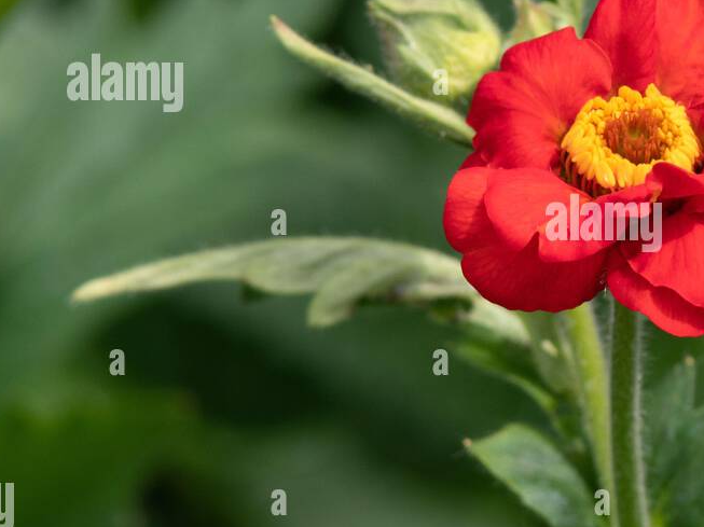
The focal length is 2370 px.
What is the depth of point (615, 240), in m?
0.201
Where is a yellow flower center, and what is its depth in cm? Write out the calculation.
Position in the image: (626, 140)
Endpoints: (562, 161), (689, 122)
Span in the image = √((689 − 562)² + (161 − 122)²) = 133 px
Real span ≈ 1.2 cm
Depth = focal length × real span / span in the image = 2370 × 1.2 / 133 = 21.4 cm
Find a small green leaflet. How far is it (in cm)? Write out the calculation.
Position in the image: (325, 279)
Endpoints: (85, 282), (519, 321)
Span in the image = √((519 − 85)² + (321 − 282)²) = 436 px
Real span ≈ 4.1 cm
Depth = focal length × real span / span in the image = 2370 × 4.1 / 436 = 22.3 cm
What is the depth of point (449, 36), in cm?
21.9
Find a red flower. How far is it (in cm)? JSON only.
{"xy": [645, 156], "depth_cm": 21.2}
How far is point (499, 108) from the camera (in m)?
0.207
